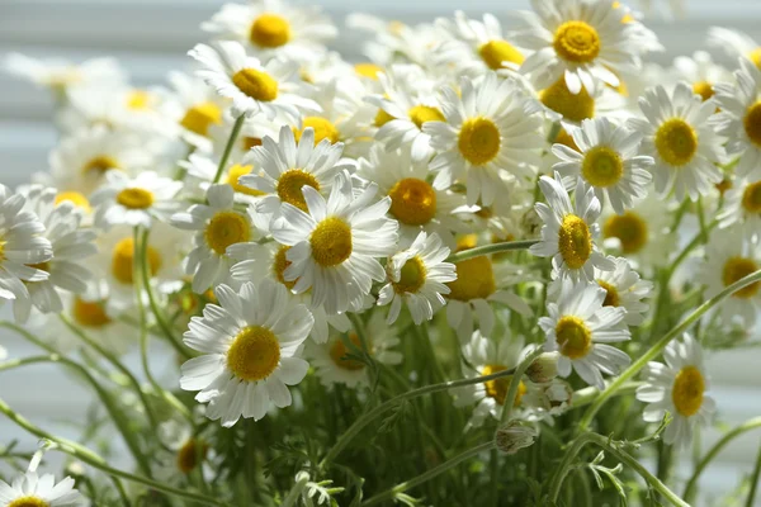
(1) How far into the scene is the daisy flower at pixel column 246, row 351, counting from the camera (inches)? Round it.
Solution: Its depth is about 13in.
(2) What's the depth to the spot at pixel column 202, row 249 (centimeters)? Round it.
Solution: Around 36cm.
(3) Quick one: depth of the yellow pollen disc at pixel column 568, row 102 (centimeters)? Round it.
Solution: Somewhere near 37cm.
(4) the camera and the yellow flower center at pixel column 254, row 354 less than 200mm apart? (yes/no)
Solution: no
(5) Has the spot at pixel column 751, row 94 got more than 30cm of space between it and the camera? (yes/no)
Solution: yes
